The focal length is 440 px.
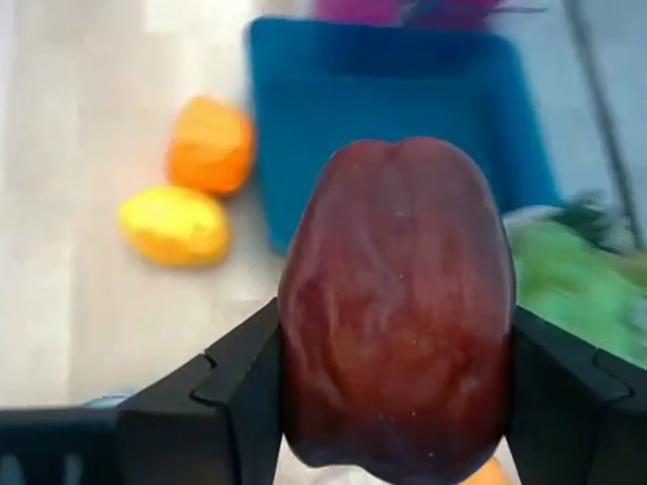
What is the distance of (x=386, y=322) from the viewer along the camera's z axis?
0.083m

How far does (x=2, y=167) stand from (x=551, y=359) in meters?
0.382

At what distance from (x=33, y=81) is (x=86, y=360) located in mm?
219

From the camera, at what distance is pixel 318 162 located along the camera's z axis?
398 millimetres

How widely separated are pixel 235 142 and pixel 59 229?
14.5cm

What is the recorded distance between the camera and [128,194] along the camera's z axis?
34.7 cm

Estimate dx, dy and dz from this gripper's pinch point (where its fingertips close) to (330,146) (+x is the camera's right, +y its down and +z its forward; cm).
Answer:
(-0.9, -10.7, 29.6)

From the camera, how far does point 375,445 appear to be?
0.273ft

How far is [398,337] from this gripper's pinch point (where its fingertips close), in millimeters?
27

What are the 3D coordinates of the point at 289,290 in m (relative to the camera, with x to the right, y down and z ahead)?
(-0.007, 0.010, 0.091)

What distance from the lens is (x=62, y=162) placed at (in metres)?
0.341

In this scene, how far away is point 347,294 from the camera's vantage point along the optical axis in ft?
0.277

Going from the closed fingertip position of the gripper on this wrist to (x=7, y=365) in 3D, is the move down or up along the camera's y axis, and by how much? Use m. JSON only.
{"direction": "down", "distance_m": 0.064}

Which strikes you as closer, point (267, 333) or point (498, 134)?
point (267, 333)

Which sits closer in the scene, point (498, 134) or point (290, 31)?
point (290, 31)

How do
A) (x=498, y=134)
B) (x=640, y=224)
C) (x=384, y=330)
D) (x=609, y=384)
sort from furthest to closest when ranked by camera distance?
(x=640, y=224) > (x=498, y=134) > (x=384, y=330) > (x=609, y=384)

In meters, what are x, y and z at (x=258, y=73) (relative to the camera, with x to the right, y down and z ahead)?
(-0.057, -0.149, 0.390)

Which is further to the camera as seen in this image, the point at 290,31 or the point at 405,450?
the point at 290,31

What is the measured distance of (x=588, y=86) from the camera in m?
1.742

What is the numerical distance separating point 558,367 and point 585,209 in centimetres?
24.5

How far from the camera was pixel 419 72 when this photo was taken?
432mm

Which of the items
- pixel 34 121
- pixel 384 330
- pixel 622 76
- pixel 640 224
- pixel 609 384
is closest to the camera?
pixel 609 384

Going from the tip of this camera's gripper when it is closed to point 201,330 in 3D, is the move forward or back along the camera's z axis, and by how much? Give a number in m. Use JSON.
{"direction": "forward", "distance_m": 0.228}

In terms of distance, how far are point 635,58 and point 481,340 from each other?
94.62 inches

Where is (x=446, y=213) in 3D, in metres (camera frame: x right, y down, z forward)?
(0.025, -0.006, 0.086)

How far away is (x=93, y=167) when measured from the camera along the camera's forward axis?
1.134 feet
